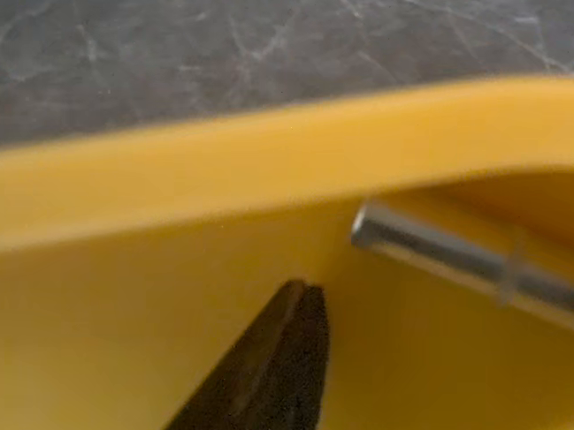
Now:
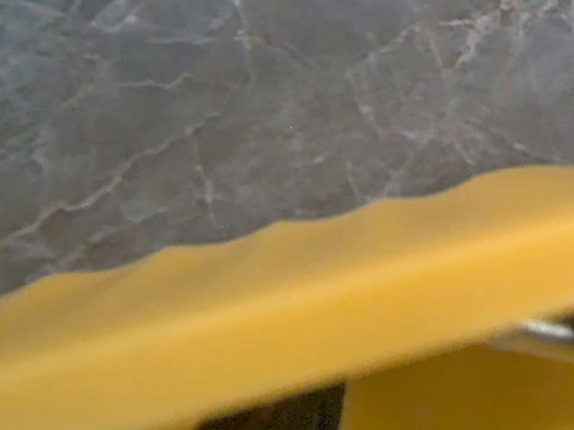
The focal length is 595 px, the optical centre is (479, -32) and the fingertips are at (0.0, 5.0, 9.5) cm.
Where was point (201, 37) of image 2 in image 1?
out of view
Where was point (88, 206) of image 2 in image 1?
out of view
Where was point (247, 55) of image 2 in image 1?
out of view
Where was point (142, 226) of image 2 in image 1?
[27, 84]
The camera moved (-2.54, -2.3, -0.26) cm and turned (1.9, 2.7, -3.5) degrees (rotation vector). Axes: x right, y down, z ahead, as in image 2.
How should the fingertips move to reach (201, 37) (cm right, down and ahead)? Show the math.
In image 1: out of view, so can't triangulate
Depth by eye ≈ 10.1 cm
Right of the camera = (x − centre x) × depth ÷ focal length = (201 − 479) × 10.1 ÷ 595 = -4.7 cm
Down from the camera = (y − centre y) × depth ÷ focal length = (37 − (-32)) × 10.1 ÷ 595 = 1.2 cm
Offset = (right, down, depth) − fingertips = (-4.7, 1.2, 10.1) − (0.0, 5.0, 9.5) = (-4.7, -3.8, 0.6) cm
Between the fingers? no
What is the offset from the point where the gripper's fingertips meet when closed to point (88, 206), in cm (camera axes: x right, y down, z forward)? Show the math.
In image 1: out of view, so can't triangulate
Depth by eye ≈ 9.5 cm
Right of the camera ≈ -6.3 cm
Down from the camera ≈ 3.6 cm
Offset = (right, down, depth) − fingertips = (-6.3, 3.6, 9.5) − (0.0, 5.0, 9.5) = (-6.3, -1.4, 0.0) cm
Between the fingers? no
